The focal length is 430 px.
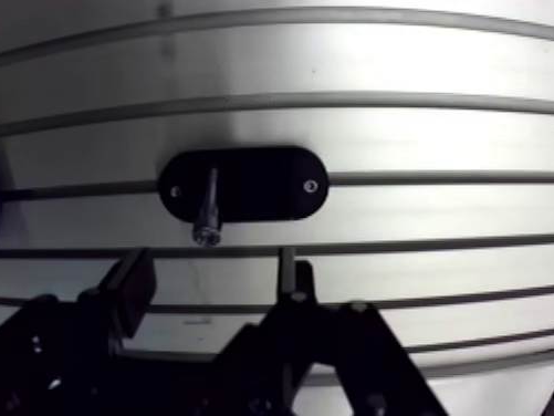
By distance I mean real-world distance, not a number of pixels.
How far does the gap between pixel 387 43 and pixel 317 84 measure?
0.155 ft

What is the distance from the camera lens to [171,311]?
31.3 cm

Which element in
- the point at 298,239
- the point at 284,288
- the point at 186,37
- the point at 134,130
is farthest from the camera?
the point at 298,239

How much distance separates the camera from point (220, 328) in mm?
314

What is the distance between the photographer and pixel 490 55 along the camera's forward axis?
8.72 inches

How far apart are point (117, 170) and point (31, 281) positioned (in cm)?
13.8

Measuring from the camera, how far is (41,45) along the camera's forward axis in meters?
0.231

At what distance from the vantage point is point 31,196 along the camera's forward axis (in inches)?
10.91

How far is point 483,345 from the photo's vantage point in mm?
321

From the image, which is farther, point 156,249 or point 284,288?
point 156,249

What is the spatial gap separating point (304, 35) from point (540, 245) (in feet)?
0.749

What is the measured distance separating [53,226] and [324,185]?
198 mm

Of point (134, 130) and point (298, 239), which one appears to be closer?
point (134, 130)

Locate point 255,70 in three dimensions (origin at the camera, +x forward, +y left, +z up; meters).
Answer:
(0.233, 0.012, 0.078)

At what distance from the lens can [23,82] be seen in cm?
23.6

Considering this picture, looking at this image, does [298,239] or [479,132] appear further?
[298,239]

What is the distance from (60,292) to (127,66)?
191mm

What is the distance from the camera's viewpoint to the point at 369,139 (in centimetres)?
24.8

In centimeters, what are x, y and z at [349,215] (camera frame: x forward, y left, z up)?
(27.1, -4.7, -0.5)

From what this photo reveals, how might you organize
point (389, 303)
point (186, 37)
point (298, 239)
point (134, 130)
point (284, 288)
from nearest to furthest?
point (284, 288) → point (186, 37) → point (134, 130) → point (298, 239) → point (389, 303)

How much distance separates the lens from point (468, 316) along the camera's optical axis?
1.002ft

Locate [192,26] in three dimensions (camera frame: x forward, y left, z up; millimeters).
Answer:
(227, 49, 105)

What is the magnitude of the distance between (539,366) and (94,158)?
0.406 meters
